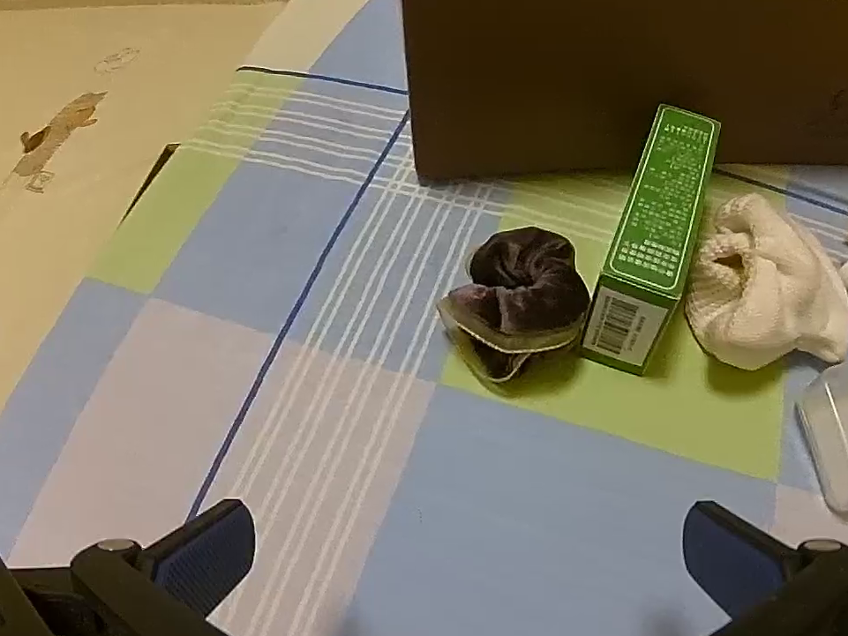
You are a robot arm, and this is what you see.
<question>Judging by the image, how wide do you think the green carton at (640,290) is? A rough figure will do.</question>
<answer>3 centimeters</answer>
